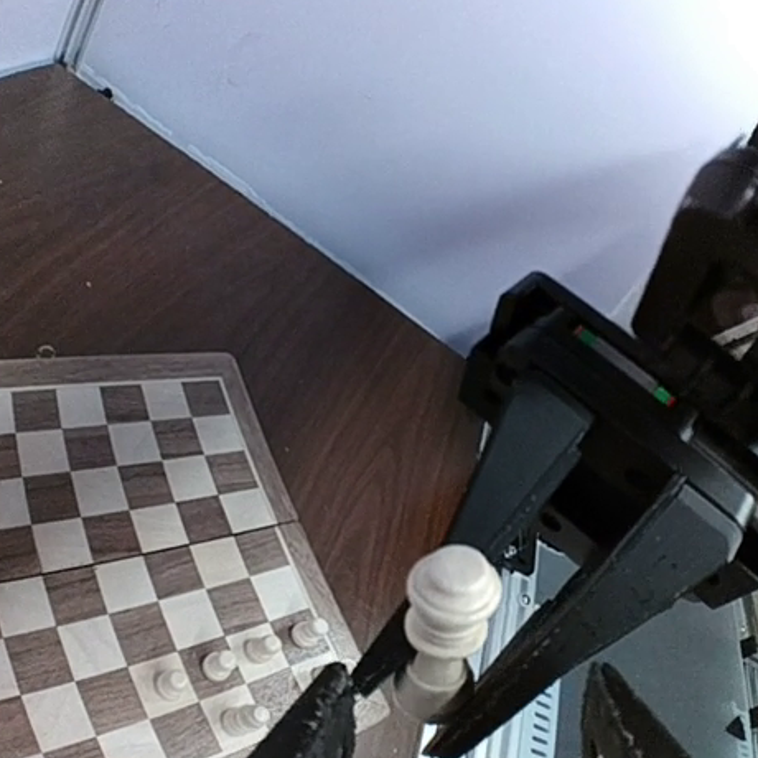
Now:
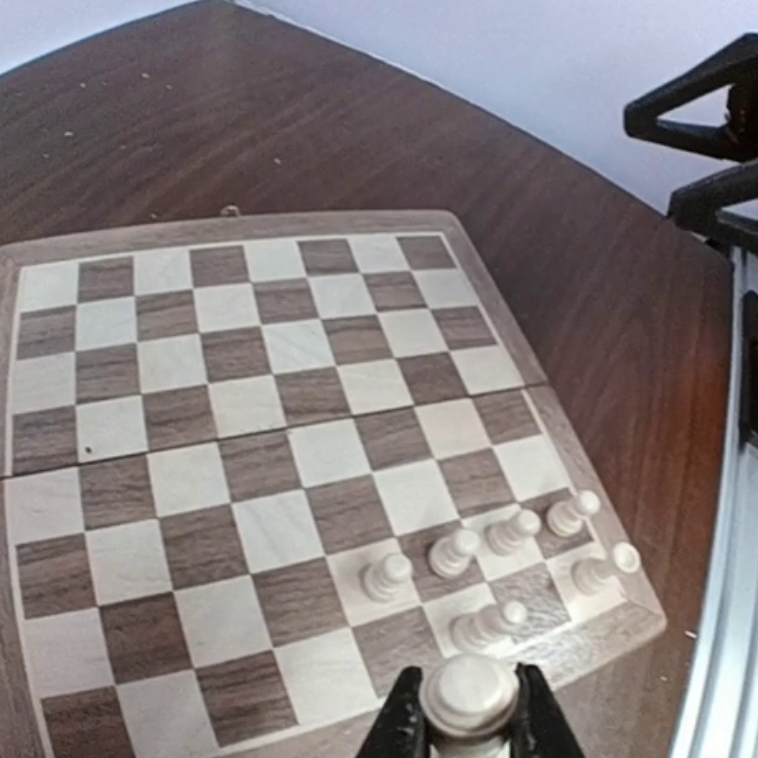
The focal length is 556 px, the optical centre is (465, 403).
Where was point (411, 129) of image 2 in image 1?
[210, 249]
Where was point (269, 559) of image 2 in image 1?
[87, 669]
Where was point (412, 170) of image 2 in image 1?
[205, 297]
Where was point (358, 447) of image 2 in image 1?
[147, 580]
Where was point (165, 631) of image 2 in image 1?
[18, 726]
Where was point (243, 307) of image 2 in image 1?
[56, 453]
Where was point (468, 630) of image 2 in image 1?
[233, 720]
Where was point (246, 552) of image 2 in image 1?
[70, 664]
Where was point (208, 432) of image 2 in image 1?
[35, 567]
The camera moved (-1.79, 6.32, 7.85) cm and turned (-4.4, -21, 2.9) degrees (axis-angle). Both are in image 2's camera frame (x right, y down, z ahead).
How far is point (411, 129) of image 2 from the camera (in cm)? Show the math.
In image 1: (210, 249)
Lens distortion: too large to triangulate
Depth ≈ 45.3 cm
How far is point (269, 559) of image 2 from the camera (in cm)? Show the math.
In image 1: (87, 669)
Lens distortion: too large to triangulate
Depth ≈ 19.9 cm
